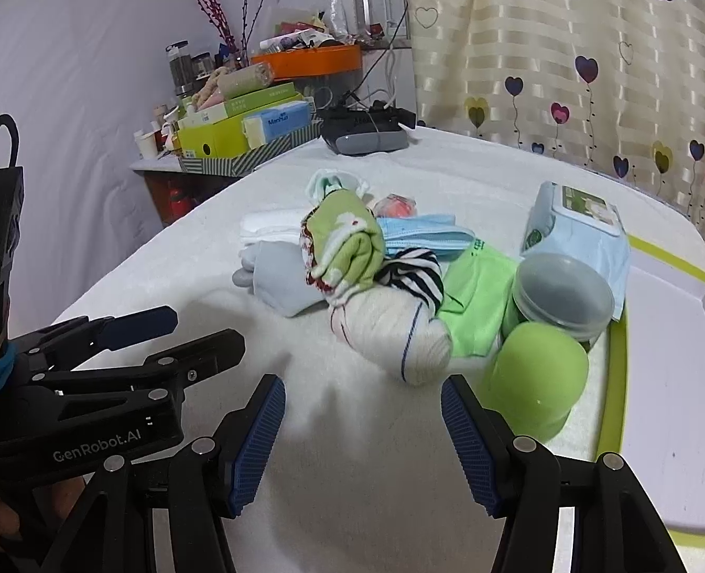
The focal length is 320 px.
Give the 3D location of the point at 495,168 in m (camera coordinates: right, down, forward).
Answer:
(0.218, -0.185, 0.440)

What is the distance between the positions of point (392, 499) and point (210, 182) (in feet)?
3.975

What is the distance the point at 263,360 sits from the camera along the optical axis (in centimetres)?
22.1

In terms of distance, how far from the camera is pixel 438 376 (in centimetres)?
19.8

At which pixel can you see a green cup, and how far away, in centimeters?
[535, 373], 12.7 centimeters

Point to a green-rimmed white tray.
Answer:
(677, 368)

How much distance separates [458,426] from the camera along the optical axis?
3.71 inches

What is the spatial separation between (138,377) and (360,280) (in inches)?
5.20

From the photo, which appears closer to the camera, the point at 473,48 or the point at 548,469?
the point at 548,469

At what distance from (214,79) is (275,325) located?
3.329ft

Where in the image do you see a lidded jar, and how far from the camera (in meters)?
[562,294], 0.162 meters

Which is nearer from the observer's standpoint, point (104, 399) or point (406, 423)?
point (104, 399)

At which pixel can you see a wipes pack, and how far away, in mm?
(577, 226), 199 mm

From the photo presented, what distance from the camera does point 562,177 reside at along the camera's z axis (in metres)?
0.413

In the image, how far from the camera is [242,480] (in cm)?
6.6

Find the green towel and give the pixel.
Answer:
[347, 247]

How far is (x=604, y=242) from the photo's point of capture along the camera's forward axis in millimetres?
190

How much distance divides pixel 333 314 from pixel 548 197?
8.74 inches

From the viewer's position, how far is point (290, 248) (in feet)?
0.793

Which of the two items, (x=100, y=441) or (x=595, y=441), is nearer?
(x=100, y=441)

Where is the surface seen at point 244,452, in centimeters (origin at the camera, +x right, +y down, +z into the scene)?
(-2.8, 4.3, 7.2)

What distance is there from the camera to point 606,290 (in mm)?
158
